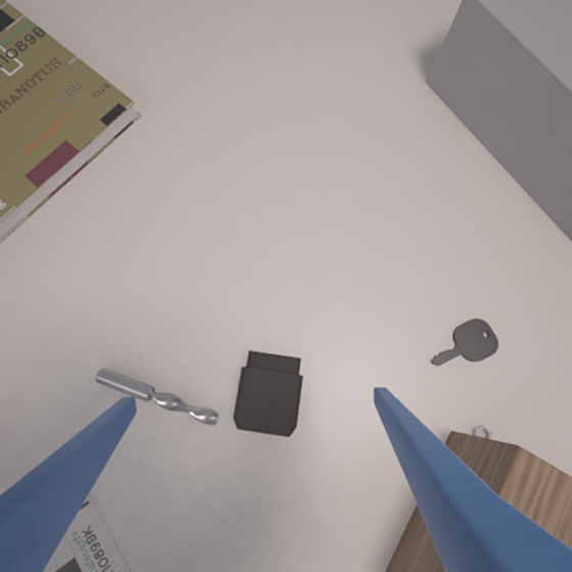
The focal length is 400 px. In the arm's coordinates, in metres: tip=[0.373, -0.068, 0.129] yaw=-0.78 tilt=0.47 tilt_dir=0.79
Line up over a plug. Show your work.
Plug: pixel (269, 394)
Spot straight below the gripper: (267, 397)
Error right in the picture ~ 0.001 m
Error up in the picture ~ 0.001 m
Picture right, in the arm's axes = (cos(yaw), sin(yaw)) = (cos(-0.78), sin(-0.78)) = (0.711, -0.703)
Picture up, in the arm's axes = (-sin(yaw), cos(yaw)) = (0.703, 0.711)
Move = error right * picture right + error up * picture up = 0.001 * (0.711, -0.703) + 0.001 * (0.703, 0.711) = (0.001, 0.000) m
Target = tip + move = (0.373, -0.068) + (0.001, 0.000) = (0.374, -0.068) m
Distance to move = sqrt(0.001**2 + 0.000**2) = 0.001 m
Already lined up (within 0.02 m)? 0.001 < 0.02, so yes
